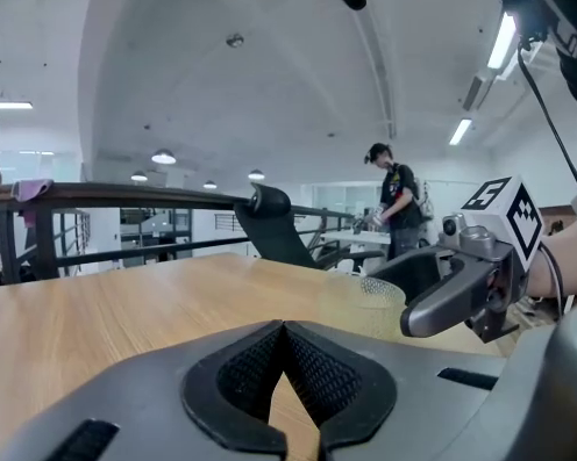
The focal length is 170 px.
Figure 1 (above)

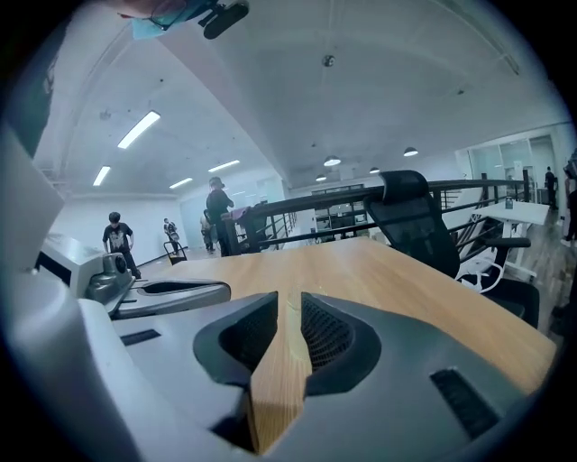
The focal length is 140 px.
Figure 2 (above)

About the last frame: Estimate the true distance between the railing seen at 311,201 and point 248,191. 517.0 centimetres
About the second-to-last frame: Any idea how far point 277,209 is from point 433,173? 530.1 centimetres
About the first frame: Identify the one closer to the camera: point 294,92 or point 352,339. point 352,339
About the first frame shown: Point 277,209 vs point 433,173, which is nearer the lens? point 277,209
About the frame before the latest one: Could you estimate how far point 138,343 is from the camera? 15.7 centimetres
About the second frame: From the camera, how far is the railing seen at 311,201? 78.4 centimetres
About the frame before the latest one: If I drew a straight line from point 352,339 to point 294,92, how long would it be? 403.9 centimetres
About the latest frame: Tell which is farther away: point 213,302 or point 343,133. point 343,133
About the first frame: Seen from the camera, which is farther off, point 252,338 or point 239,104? point 239,104
